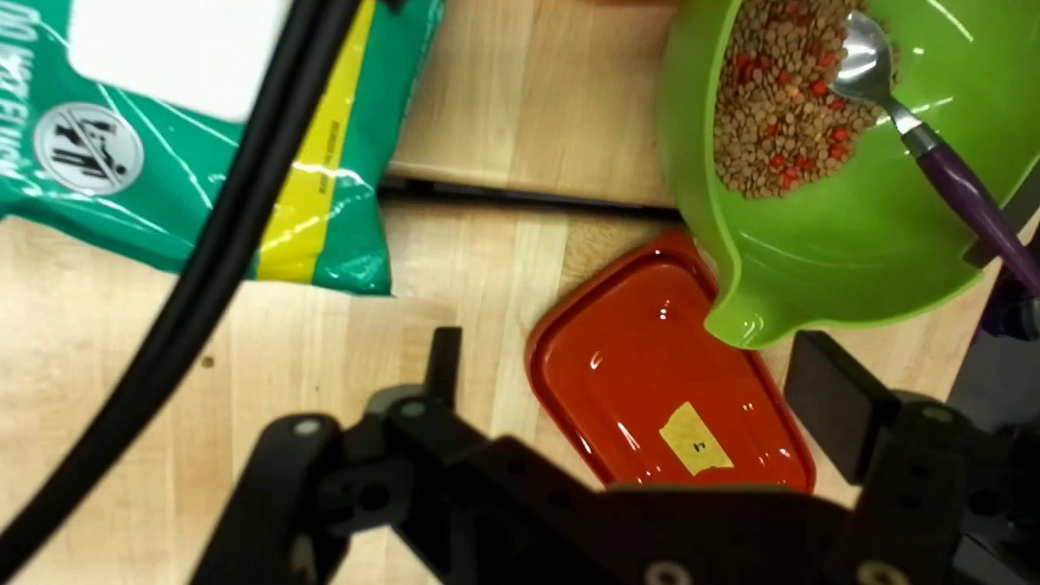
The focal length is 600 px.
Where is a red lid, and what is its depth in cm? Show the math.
Pixel: (642, 358)
Endpoints: (580, 455), (754, 352)
Span in pixels = sqrt((754 - 580)^2 + (455 - 352)^2) = 202 px
Physical span: about 11.7 cm
Depth = focal length * physical span / span in pixels = 600 * 11.7 / 202 = 34.8 cm
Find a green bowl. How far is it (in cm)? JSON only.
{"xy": [852, 253], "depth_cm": 30.3}
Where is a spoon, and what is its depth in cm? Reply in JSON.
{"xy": [946, 171], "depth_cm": 26.6}
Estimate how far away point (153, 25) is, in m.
0.189
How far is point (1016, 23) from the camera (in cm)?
26.3
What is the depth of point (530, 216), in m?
0.297
